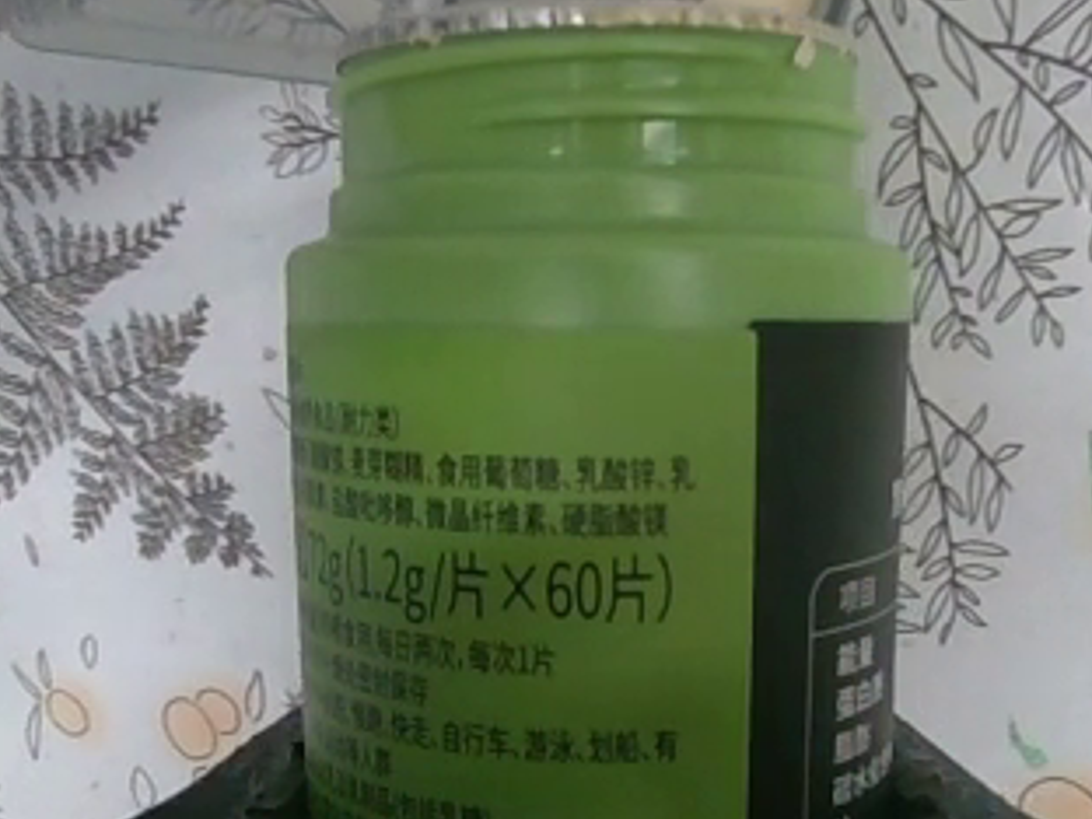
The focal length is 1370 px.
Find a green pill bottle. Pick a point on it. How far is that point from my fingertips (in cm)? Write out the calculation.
Where the fingertips would meet: at (600, 729), depth ≈ 14.9 cm
Green pill bottle: at (600, 309), depth ≈ 8.7 cm
Ahead = object depth − fingertip depth = 8.7 − 14.9 = -6.2 cm
Right of the fingertips ≈ 0.1 cm
Down from the fingertips ≈ -3.5 cm
Straight-line distance = √(ahead² + right² + down²) = √((-6.2)² + 0.1² + (-3.5)²) = 7.1 cm
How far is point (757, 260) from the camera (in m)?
0.089
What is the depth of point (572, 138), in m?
0.089
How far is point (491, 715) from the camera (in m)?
0.092
